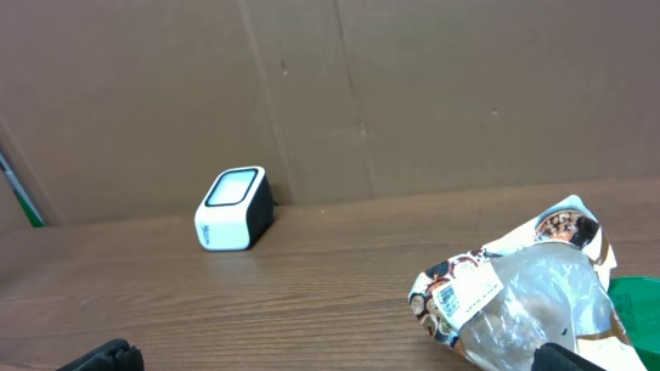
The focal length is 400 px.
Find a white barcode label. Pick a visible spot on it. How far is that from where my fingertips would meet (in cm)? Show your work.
Where the fingertips would meet: pixel (343, 362), depth ~ 9.5 cm
White barcode label: pixel (464, 293), depth ~ 27.6 cm
Ahead = object depth - fingertip depth = 27.6 - 9.5 = 18.1 cm
Right of the fingertips ~ 8.5 cm
Down from the fingertips ~ 1.9 cm
Straight-line distance = sqrt(ahead**2 + right**2 + down**2) = sqrt(18.1**2 + 8.5**2 + 1.9**2) = 20.1 cm
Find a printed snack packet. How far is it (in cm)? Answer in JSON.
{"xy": [511, 297], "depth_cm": 25.1}
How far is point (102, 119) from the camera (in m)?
0.747
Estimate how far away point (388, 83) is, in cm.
57.2
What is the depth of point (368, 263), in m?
0.483
